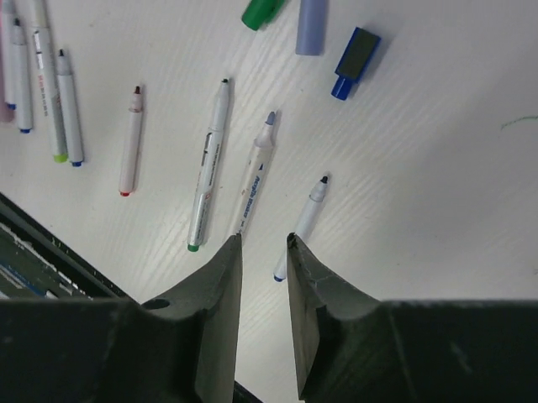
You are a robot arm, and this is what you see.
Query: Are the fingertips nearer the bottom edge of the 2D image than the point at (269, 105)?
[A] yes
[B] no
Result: A
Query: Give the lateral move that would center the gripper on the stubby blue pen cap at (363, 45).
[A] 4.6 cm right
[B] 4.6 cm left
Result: A
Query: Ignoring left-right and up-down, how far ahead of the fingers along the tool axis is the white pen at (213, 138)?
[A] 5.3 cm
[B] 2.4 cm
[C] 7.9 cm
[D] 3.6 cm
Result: C
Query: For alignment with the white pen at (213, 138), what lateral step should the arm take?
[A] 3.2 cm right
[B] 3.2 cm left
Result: B
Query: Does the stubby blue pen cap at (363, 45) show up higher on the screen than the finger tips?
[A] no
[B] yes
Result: B
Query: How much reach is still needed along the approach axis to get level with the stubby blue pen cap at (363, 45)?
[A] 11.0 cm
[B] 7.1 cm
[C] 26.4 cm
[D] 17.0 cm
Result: B
